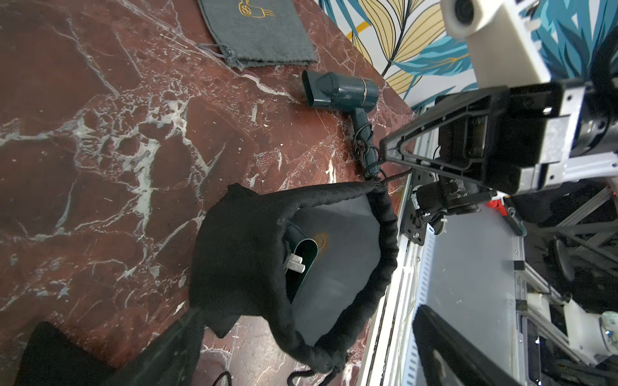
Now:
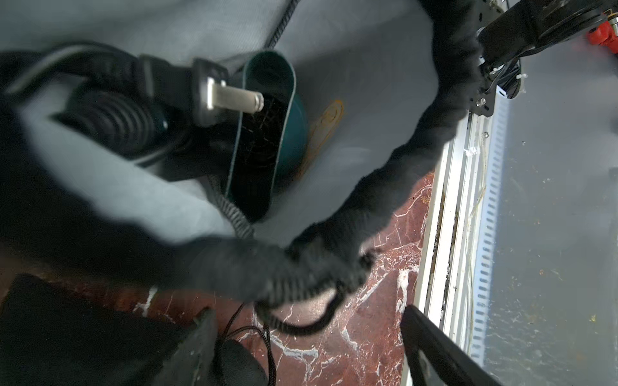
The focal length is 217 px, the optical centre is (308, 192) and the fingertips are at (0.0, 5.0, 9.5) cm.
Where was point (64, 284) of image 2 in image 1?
[70, 335]
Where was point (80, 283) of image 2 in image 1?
[83, 338]
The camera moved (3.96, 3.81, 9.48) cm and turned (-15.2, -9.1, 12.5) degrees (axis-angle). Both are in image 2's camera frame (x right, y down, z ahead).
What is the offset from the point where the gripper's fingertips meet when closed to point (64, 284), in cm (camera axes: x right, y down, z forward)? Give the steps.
Match in image 1: (70, 335)
Lens distortion: small
With the camera's turn undone = (70, 335) rotated by (15.2, 9.1, -12.5) degrees = (180, 284)
Shift in x = 180 - 64 = 116 px
Pixels from centre = 180 - 308 = -128 px
Depth = (focal length * move right - pixels from centre * move ahead) / shift = (217 * 3.96 - (-128) * 9.48) / 116 = (859.32 - (-1213.44)) / 116 = 2072.76 / 116 = 17.9 cm
Right of the camera ≈ -20.2 cm
Down from the camera ≈ 7.1 cm
From the fingertips = (right, down, depth) - fingertips = (-20.2, 7.1, 17.9) - (0.0, 5.0, 9.5) = (-20.2, 2.1, 8.4) cm
Is that point where the fingertips would close? no
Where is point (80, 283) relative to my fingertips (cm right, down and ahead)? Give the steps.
Match in image 1: (83, 338)
Lens distortion: small
With the camera's turn undone = (83, 338) rotated by (15.2, 9.1, -12.5) degrees = (189, 285)
Shift in x = 189 - 80 = 109 px
Pixels from centre = 189 - 308 = -119 px
Depth = (focal length * move right - pixels from centre * move ahead) / shift = (217 * 3.96 - (-119) * 9.48) / 109 = (859.32 - (-1128.12)) / 109 = 1987.44 / 109 = 18.2 cm
Right of the camera ≈ -19.2 cm
Down from the camera ≈ 7.3 cm
From the fingertips = (right, down, depth) - fingertips = (-19.2, 7.3, 18.2) - (0.0, 5.0, 9.5) = (-19.2, 2.3, 8.7) cm
Is that point where the fingertips would close? no
